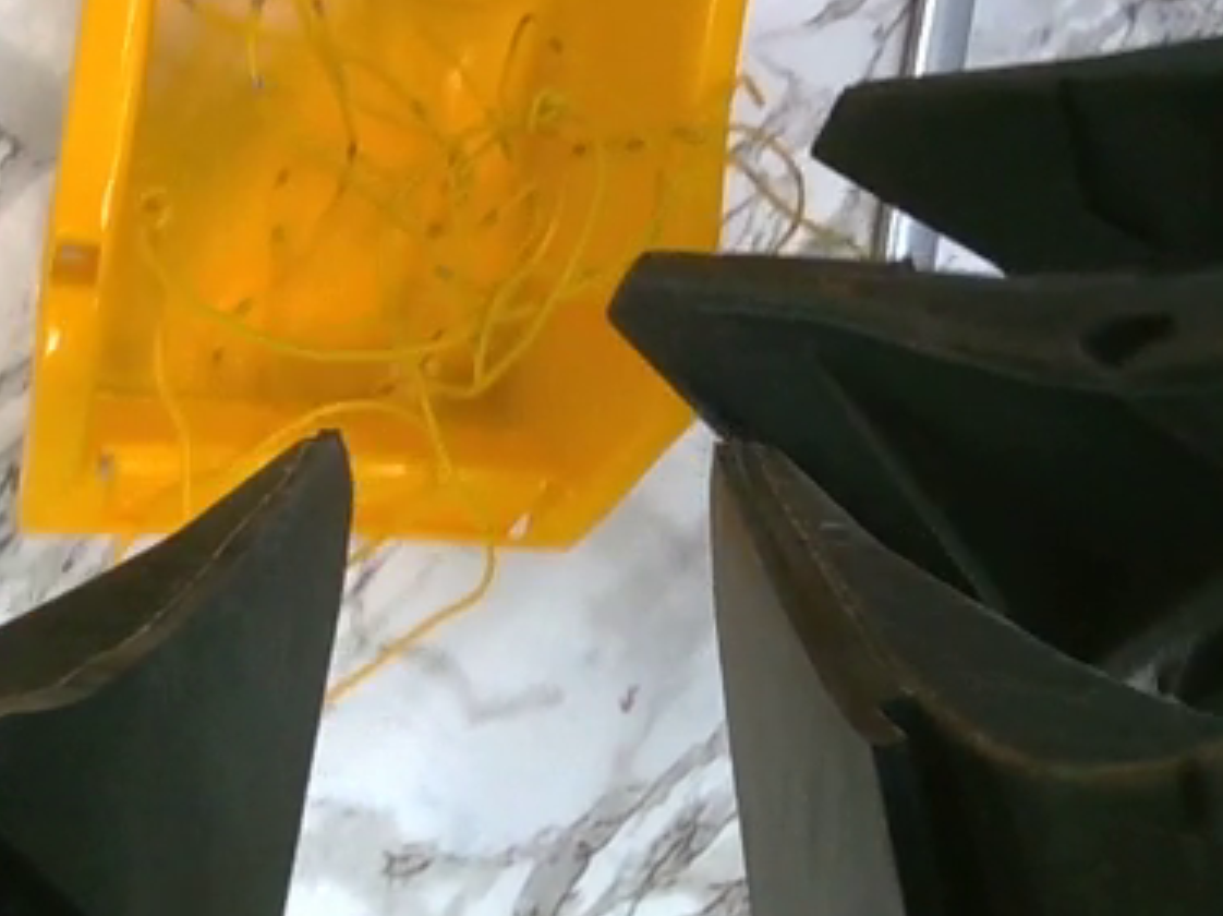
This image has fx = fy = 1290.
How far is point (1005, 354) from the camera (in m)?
0.139
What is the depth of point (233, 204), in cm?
28.3
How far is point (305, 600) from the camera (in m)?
0.120
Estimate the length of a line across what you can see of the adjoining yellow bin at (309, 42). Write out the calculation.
Real size ≈ 12.1 cm
Edge pixels: (83, 14), (728, 96)
Apparent size = √((728 − 83)² + (96 − 14)²) = 650 px
